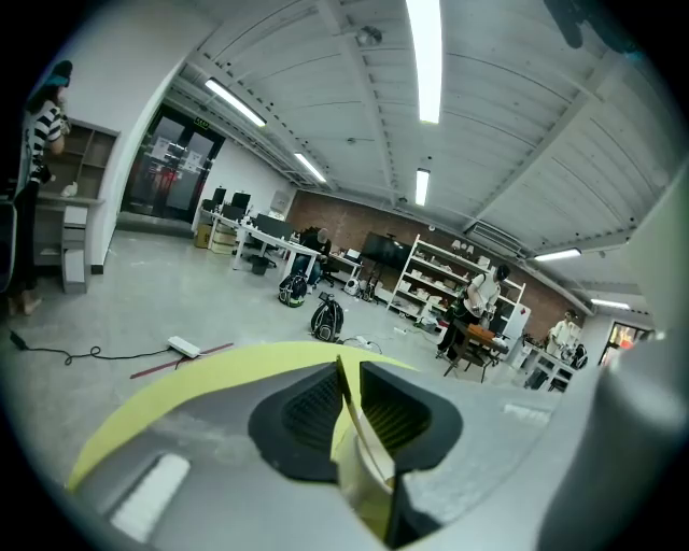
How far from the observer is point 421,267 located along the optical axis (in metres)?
3.72

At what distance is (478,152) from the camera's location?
4.587 feet

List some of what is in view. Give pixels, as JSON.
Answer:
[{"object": "cup", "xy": [361, 478]}, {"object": "thin spoon handle", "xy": [353, 409]}]

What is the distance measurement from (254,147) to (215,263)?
124.49 inches

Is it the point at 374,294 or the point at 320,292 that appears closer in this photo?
the point at 320,292

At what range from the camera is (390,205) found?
405.7cm

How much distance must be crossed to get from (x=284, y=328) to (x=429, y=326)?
2.88 m

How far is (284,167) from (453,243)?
490.7 centimetres

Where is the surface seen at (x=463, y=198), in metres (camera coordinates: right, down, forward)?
(2.222, -1.519, 2.530)

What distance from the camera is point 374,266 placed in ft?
13.57

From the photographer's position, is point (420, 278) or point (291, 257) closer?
point (291, 257)

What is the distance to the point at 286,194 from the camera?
15.872 feet

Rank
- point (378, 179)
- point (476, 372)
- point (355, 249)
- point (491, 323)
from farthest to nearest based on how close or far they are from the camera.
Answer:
point (355, 249) > point (378, 179) > point (491, 323) > point (476, 372)

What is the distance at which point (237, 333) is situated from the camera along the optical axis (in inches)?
45.07

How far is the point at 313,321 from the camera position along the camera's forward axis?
1.58m

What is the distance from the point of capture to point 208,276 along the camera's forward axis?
1758 mm

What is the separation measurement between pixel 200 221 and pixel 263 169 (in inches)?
88.74

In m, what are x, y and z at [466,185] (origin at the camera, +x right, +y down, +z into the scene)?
(2.010, -1.555, 2.147)
